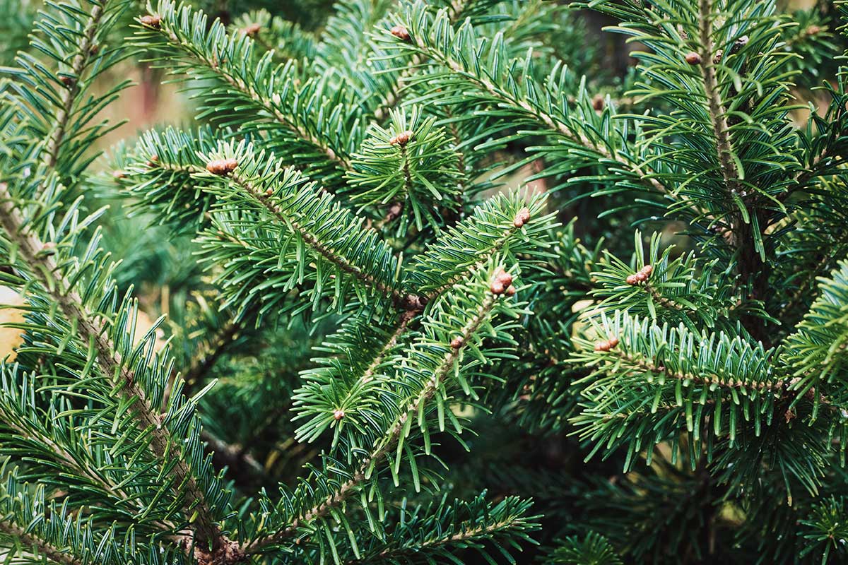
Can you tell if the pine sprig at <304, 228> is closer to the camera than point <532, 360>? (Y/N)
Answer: Y
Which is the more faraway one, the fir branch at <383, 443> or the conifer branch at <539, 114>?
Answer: conifer branch
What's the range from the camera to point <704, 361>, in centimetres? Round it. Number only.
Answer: 41
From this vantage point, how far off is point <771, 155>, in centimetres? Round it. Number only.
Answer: 43
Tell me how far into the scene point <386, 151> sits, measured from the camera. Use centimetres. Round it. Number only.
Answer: 45
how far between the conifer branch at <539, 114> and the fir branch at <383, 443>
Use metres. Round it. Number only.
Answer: 0.19
